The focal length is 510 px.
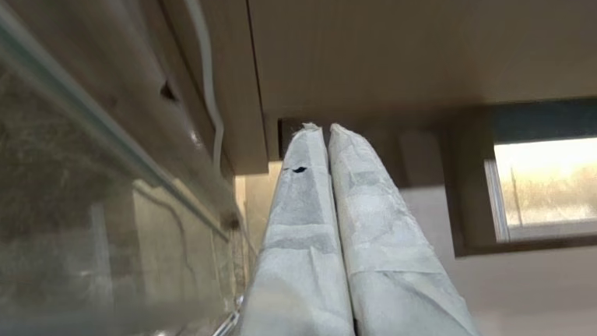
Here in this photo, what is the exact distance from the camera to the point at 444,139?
0.678 meters

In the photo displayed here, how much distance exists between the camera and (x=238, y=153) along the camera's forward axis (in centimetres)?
59.5

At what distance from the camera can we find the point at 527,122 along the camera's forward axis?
746 mm

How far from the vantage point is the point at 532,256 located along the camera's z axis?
27.22 inches

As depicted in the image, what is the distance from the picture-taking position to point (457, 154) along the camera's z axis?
66.2cm

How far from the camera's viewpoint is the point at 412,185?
27.30 inches
